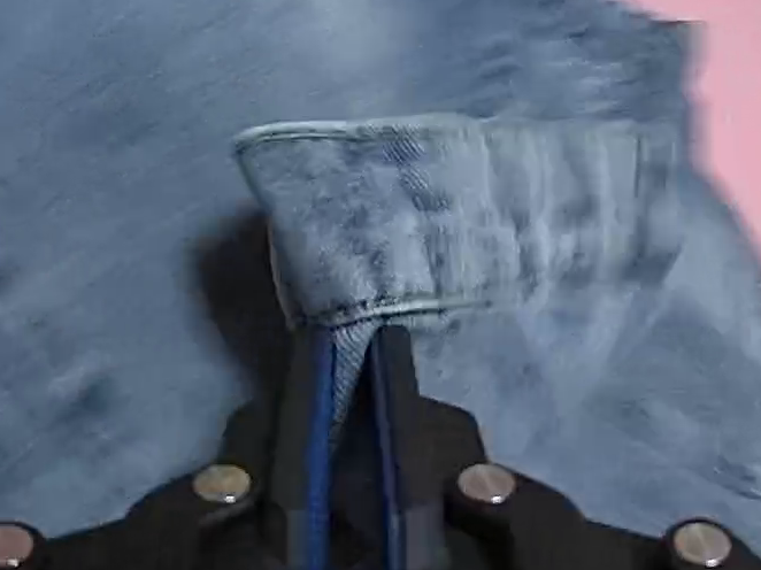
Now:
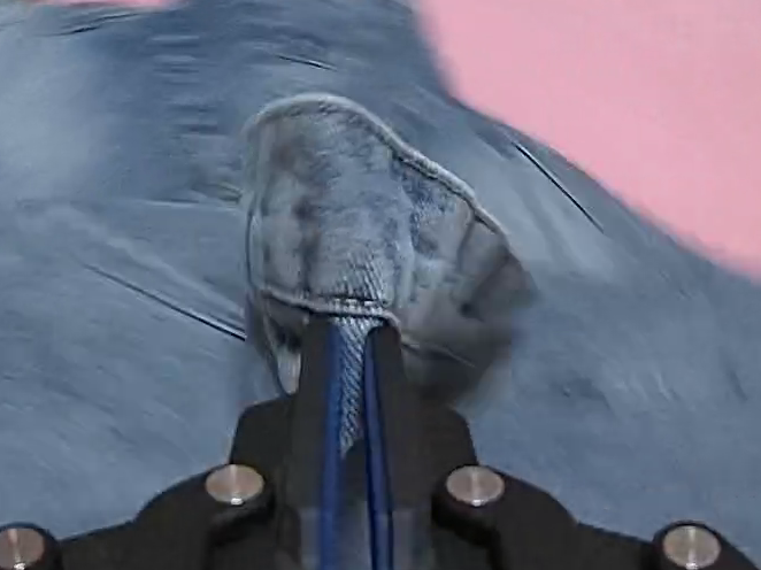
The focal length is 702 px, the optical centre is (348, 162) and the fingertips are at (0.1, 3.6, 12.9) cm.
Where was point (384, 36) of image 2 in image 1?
[647, 63]
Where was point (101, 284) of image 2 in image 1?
[374, 184]
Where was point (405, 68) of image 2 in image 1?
[662, 104]
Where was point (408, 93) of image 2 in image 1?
[658, 129]
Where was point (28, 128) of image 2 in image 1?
out of view
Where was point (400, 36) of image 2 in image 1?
[662, 71]
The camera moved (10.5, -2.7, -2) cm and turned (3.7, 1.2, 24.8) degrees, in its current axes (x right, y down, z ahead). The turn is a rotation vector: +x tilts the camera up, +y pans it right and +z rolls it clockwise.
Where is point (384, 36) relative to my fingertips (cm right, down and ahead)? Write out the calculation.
Same point in image 1: (647, 63)
Lens distortion: too large to triangulate
Depth by eye ≈ 36.2 cm
Right of the camera = (x - centre x) · depth / focal length = (384 - 348) · 36.2 / 702 = 1.9 cm
Down from the camera = (y - centre y) · depth / focal length = (36 - 162) · 36.2 / 702 = -6.5 cm
Offset = (right, down, depth) - fingertips = (1.9, -6.5, 36.2) - (0.1, 3.6, 12.9) = (1.8, -10.1, 23.3) cm
Between the fingers? no
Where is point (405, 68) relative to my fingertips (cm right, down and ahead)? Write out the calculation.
Same point in image 1: (662, 104)
Lens distortion: too large to triangulate
Depth by eye ≈ 36.0 cm
Right of the camera = (x - centre x) · depth / focal length = (405 - 348) · 36.0 / 702 = 2.9 cm
Down from the camera = (y - centre y) · depth / focal length = (68 - 162) · 36.0 / 702 = -4.8 cm
Offset = (right, down, depth) - fingertips = (2.9, -4.8, 36.0) - (0.1, 3.6, 12.9) = (2.8, -8.4, 23.1) cm
Between the fingers? no
